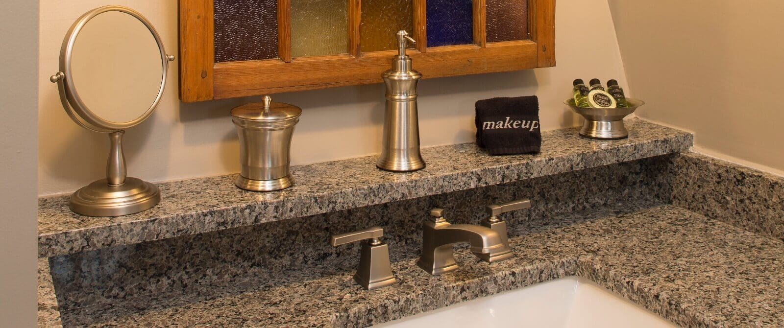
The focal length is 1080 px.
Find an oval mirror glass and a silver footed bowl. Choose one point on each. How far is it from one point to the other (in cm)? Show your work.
Oval mirror glass: pixel (117, 67), depth ≈ 149.9 cm
Silver footed bowl: pixel (604, 120), depth ≈ 190.5 cm
Difference across the image ≈ 76.2 cm
Depth difference = 190.5 − 149.9 = 40.6 cm
Distance = √(difference across the image² + depth difference²) = √(76.2² + 40.6²) = 86.3 cm
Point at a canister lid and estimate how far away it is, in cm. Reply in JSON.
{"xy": [266, 110], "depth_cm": 158.4}
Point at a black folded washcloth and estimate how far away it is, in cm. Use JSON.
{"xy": [509, 125], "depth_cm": 180.6}
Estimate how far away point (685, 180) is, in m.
1.983
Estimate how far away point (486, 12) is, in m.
1.808
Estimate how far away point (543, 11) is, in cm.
183.9
